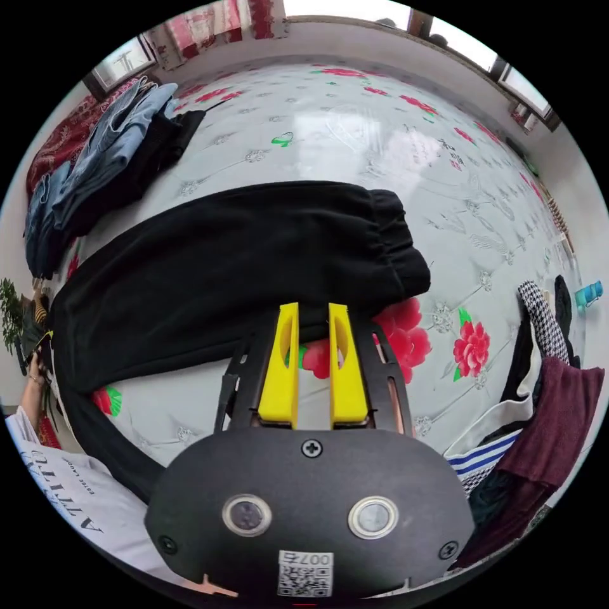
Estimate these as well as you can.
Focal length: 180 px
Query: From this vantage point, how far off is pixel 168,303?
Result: 18.5 cm
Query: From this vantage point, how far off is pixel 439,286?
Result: 18.9 cm
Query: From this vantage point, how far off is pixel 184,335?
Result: 18.1 cm
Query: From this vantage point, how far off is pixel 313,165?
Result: 21.5 cm
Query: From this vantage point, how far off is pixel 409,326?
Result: 18.4 cm
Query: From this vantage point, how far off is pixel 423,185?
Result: 20.9 cm
